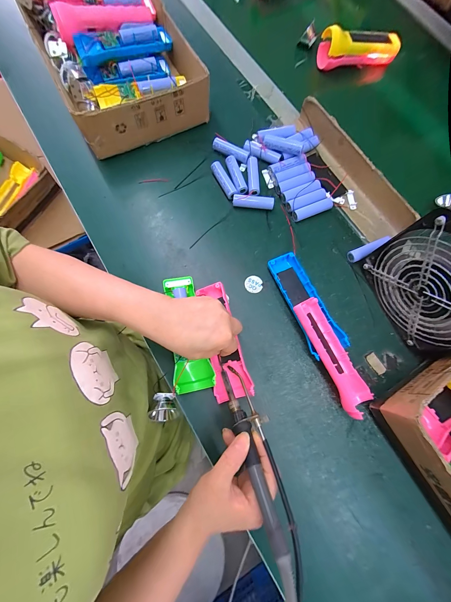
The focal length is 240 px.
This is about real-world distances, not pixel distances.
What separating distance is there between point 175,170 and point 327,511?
0.541m

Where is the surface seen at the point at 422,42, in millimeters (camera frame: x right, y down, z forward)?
(497, -652, 611)

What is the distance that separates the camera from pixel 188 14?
53.1 cm

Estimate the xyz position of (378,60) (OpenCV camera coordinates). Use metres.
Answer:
(0.307, -0.483, 0.487)

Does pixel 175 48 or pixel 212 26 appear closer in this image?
pixel 175 48

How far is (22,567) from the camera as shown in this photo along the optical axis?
0.139 metres

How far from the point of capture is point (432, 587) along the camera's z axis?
28.2cm

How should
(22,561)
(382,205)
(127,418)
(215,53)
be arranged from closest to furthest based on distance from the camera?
1. (22,561)
2. (127,418)
3. (382,205)
4. (215,53)

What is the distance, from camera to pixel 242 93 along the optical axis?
18.21 inches

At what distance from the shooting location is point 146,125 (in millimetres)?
390

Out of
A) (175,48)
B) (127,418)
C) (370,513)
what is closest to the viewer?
(127,418)

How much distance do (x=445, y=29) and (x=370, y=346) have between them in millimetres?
769

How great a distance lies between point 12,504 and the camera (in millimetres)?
138

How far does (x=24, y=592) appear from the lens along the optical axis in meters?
0.137

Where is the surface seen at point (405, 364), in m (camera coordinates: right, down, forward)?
(0.256, 0.090, 0.343)

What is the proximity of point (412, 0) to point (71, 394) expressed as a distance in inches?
40.56

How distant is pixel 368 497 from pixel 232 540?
89.4 cm

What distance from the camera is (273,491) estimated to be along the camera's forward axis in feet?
0.750

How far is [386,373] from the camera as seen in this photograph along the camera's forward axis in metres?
0.340

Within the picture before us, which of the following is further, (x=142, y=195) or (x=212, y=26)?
(x=212, y=26)

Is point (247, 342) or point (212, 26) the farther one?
point (212, 26)

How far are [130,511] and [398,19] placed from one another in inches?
47.39

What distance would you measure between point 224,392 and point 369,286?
0.269 metres
